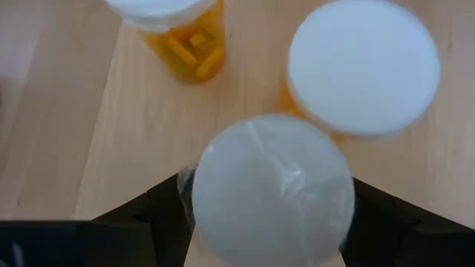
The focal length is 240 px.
Relative to the gripper, the small bottle located at x=179, y=25 is on the left.
The side offset from the fingertips to the white cap located at x=364, y=76 works out to 0.028 meters to the right.
Aiming the end effector at the small bottle located at x=179, y=25 requires, in the camera image, a move up.
